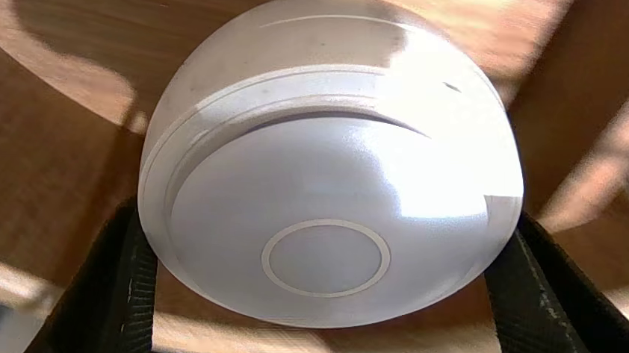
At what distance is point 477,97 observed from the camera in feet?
0.28

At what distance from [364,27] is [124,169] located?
178mm

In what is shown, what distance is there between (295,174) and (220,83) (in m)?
0.02

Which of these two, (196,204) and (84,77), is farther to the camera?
(84,77)

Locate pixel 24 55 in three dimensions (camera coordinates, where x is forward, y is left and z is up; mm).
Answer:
(223, 140, 59)

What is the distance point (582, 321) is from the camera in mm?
82

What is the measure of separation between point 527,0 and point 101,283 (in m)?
0.20

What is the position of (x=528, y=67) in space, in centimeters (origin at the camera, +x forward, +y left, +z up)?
(22.4, -9.2, 4.7)

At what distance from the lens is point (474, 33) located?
217mm

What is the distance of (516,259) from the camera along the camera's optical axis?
0.305ft

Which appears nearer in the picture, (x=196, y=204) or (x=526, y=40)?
(x=196, y=204)

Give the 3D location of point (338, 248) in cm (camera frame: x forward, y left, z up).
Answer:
(8.9, -0.4, -1.3)

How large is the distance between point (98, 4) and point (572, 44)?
0.641 ft

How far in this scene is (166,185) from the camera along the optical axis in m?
0.09

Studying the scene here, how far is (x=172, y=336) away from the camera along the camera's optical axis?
7.07 inches

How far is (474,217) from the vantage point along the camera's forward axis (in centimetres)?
8.9

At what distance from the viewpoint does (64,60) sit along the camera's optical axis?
225 millimetres

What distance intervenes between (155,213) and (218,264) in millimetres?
16

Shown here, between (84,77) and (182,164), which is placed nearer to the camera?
(182,164)

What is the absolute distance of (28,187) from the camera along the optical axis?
0.623ft

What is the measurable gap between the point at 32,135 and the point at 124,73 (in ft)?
0.17
